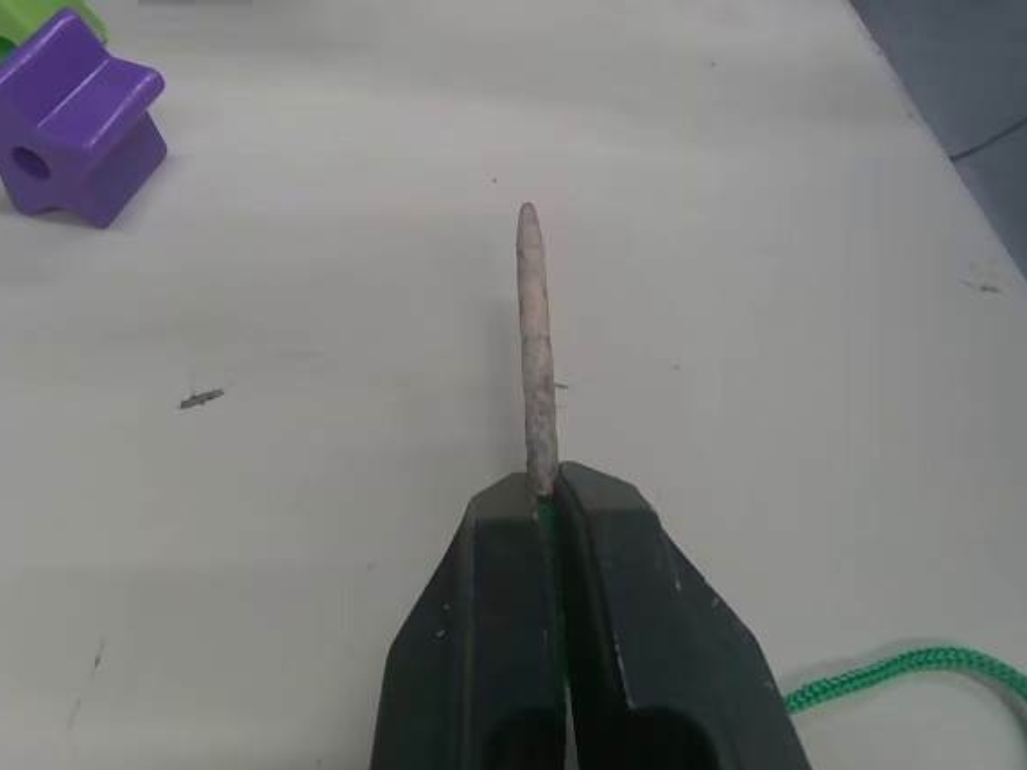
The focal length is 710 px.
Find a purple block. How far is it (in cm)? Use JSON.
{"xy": [58, 117], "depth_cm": 13.0}
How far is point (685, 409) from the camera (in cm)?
11.8
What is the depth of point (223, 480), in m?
0.11
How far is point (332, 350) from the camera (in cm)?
12.3
